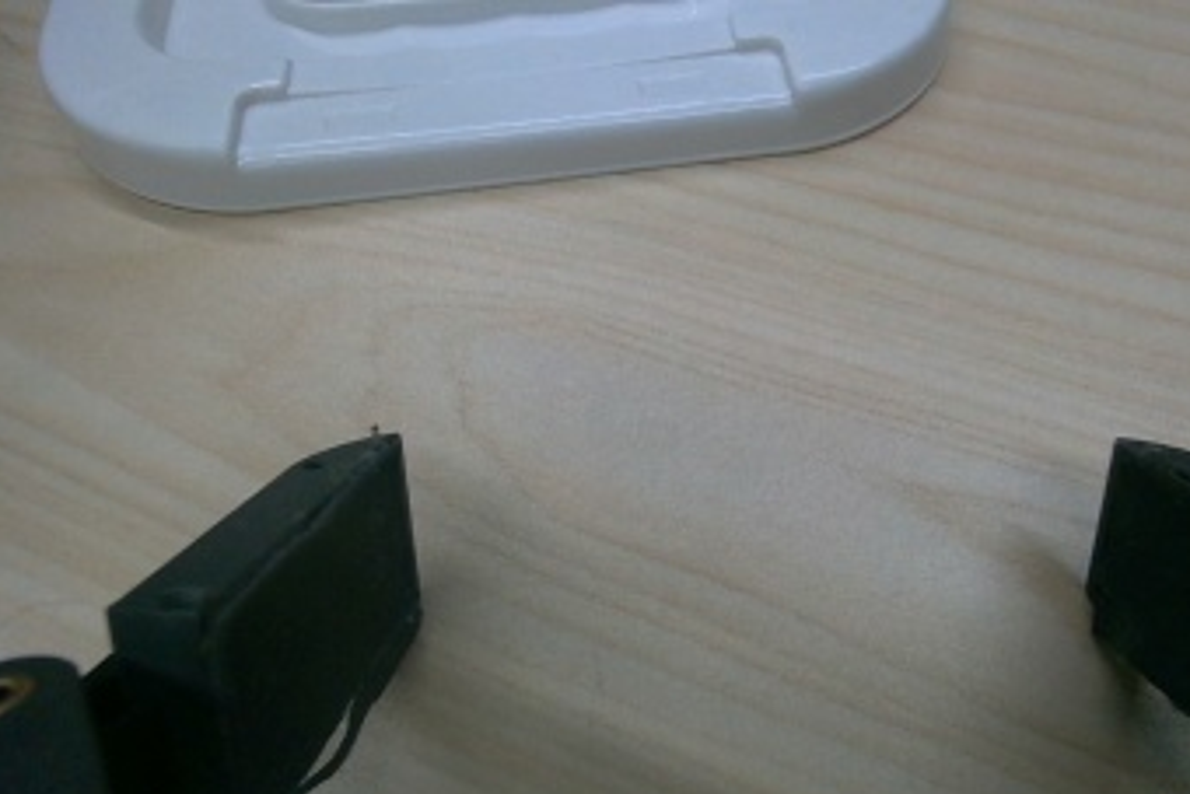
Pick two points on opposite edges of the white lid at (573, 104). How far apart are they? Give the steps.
Actual span ≈ 14.4 cm
Edges: (61, 104), (904, 104)
Apparent span = 904 - 61 = 843 px
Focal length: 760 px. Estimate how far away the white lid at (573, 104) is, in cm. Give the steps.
Distance from the camera = focal length · actual span / apparent span = 760 · 14.4 / 843 = 13.0 cm
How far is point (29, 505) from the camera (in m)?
0.106
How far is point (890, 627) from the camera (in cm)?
9.7
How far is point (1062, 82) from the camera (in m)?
0.145
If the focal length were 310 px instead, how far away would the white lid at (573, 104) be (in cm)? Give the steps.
Distance from the camera = focal length · actual span / apparent span = 310 · 14.4 / 843 = 5.3 cm
